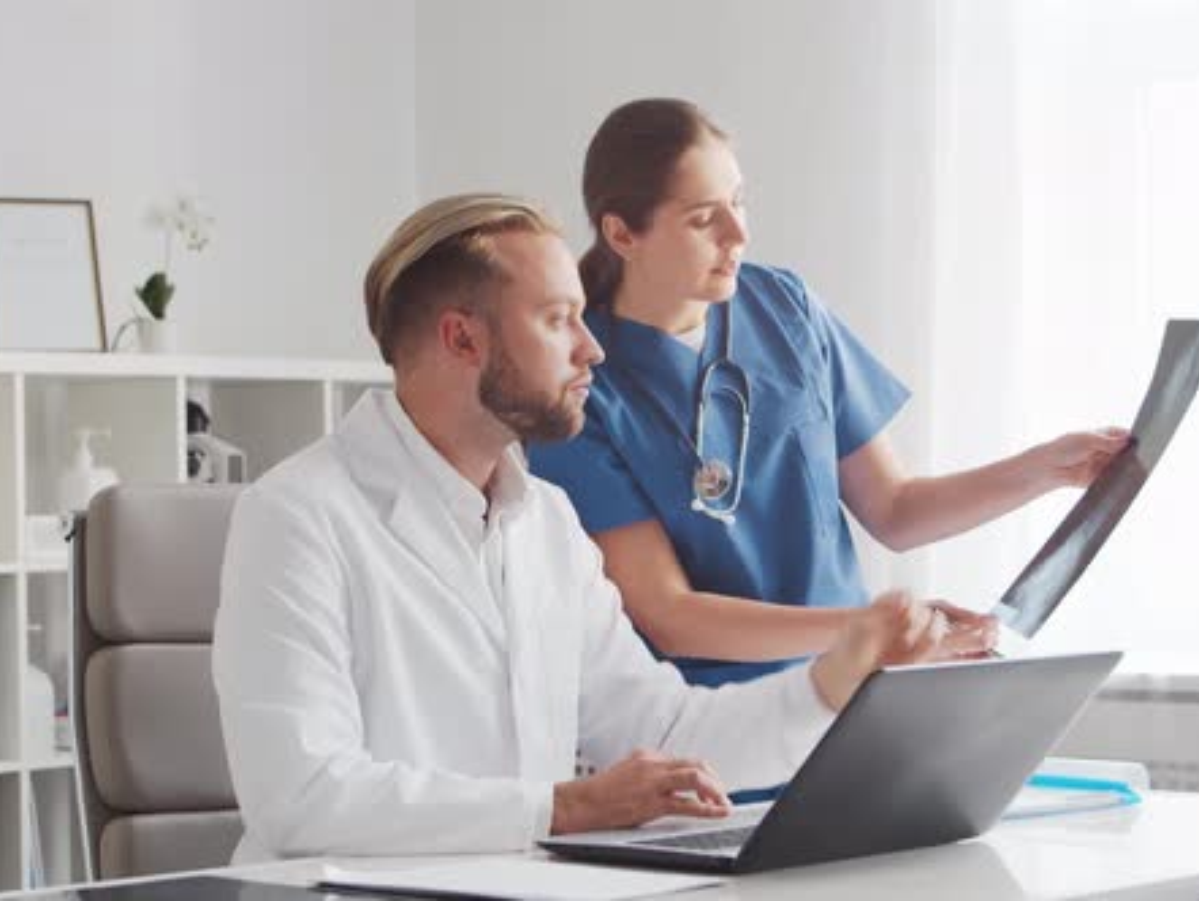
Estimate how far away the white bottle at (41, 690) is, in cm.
392.9
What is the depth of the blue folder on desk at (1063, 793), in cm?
186.4
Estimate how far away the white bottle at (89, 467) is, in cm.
407.0
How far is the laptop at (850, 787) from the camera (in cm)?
149.9
